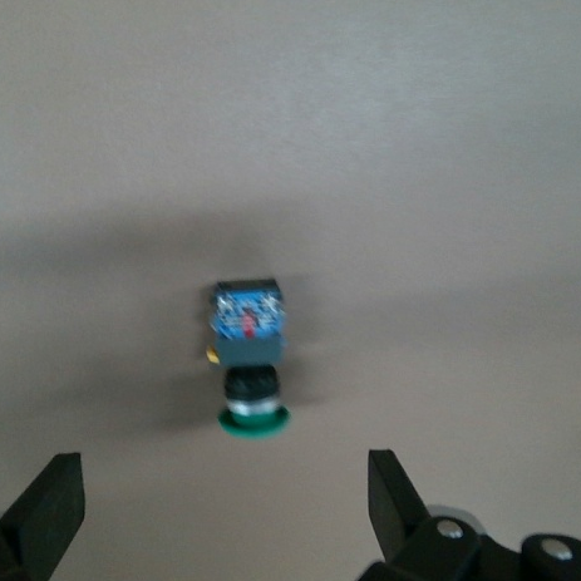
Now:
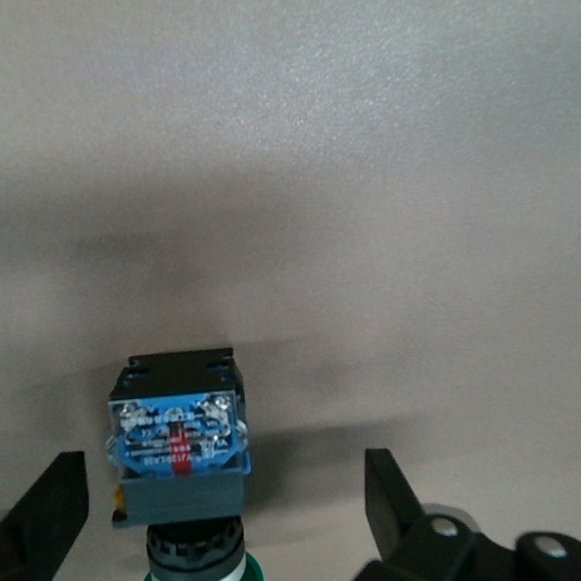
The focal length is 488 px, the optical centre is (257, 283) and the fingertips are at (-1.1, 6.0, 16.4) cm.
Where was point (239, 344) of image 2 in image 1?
[279, 276]
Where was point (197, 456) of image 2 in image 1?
[258, 327]
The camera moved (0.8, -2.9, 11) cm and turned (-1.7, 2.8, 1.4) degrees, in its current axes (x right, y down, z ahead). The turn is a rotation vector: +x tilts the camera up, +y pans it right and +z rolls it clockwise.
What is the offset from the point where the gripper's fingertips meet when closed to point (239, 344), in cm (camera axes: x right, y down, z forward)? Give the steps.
Same point in image 1: (279, 276)
Lens distortion: small
With the camera's turn undone = (279, 276) rotated by (1.7, -2.8, -1.4) degrees = (255, 261)
Disparity in y = 261 - 344 = -83 px
Pixels from centre = 261 - 283 = -22 px
Depth = (focal length * move down - pixels from centre * move ahead) / disparity = (488 * (-2.9) - (-22) * 11) / (-83) = (-1415.2 - (-242)) / (-83) = -1173.2 / (-83) = 14.1 cm
Right of the camera = (x - centre x) * depth / focal length = (239 - 257) * 14.1 / 488 = -0.5 cm
Down from the camera = (y - centre y) * depth / focal length = (344 - 283) * 14.1 / 488 = 1.8 cm
Offset = (right, down, depth) - fingertips = (-0.5, 1.8, 14.1) - (-1.1, 6.0, 16.4) = (0.6, -4.2, -2.3) cm
Is that point where the fingertips would close? no
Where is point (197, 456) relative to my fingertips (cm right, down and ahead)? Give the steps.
Same point in image 1: (258, 327)
Lens distortion: small
With the camera's turn undone = (258, 327) rotated by (1.7, -2.8, -1.4) degrees = (235, 313)
Disparity in y = 313 - 456 = -143 px
Pixels from centre = 313 - 283 = 30 px
Depth = (focal length * move down - pixels from centre * move ahead) / disparity = (488 * (-2.9) - 30 * 11) / (-143) = (-1415.2 - 330) / (-143) = -1745.2 / (-143) = 12.2 cm
Right of the camera = (x - centre x) * depth / focal length = (197 - 257) * 12.2 / 488 = -1.5 cm
Down from the camera = (y - centre y) * depth / focal length = (456 - 283) * 12.2 / 488 = 4.3 cm
Offset = (right, down, depth) - fingertips = (-1.5, 4.3, 12.2) - (-1.1, 6.0, 16.4) = (-0.4, -1.7, -4.2) cm
Is that point where the fingertips would close? no
